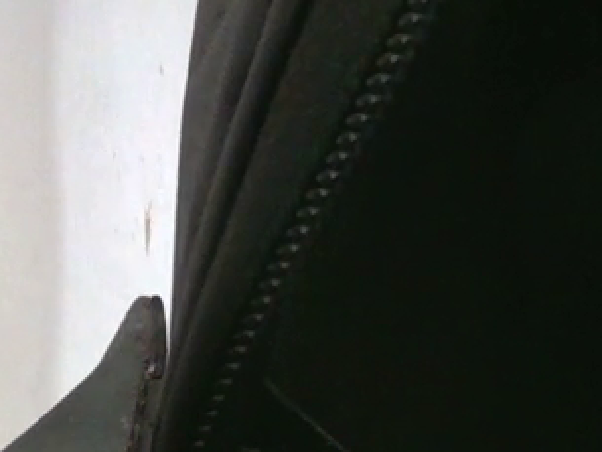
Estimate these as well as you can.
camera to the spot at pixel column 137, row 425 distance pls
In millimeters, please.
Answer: 88 mm
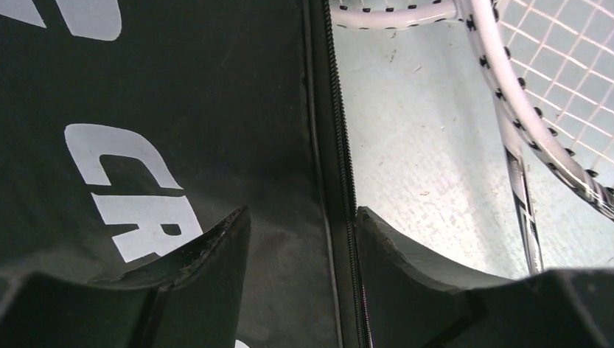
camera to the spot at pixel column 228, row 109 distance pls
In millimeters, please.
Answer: 148 mm
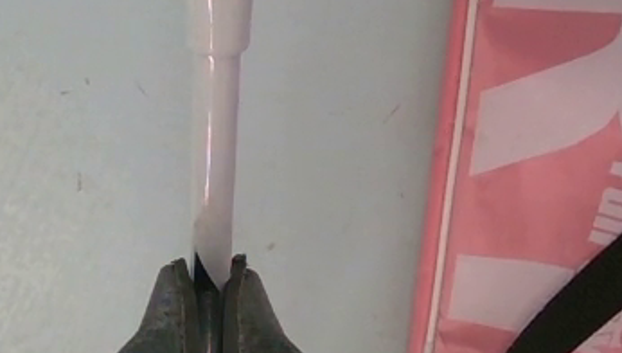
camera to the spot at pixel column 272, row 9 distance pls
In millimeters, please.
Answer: 268 mm
